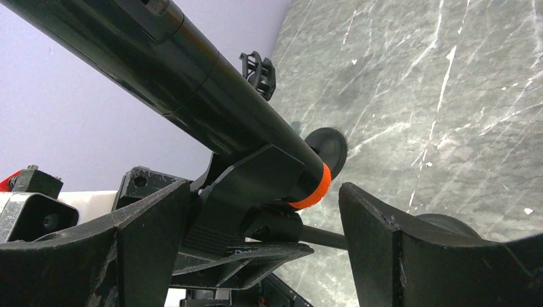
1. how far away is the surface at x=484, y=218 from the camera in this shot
0.301 metres
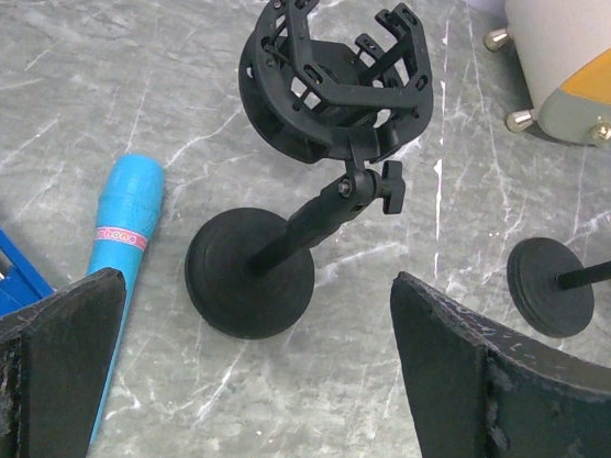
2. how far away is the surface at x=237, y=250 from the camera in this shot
0.379 metres
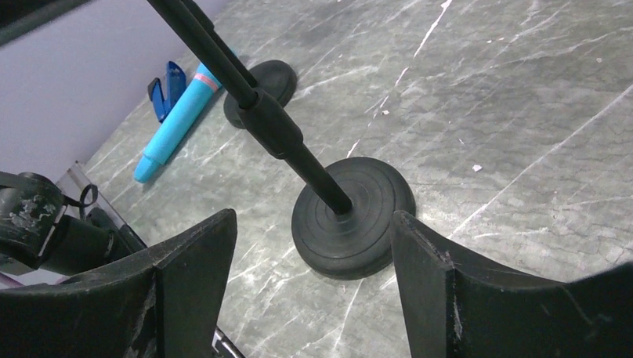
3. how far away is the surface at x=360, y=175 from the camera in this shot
0.295 metres
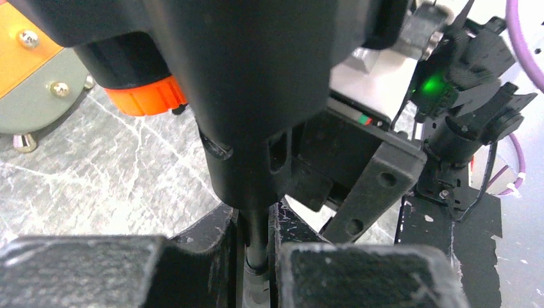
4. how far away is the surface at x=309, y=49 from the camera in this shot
0.050 metres
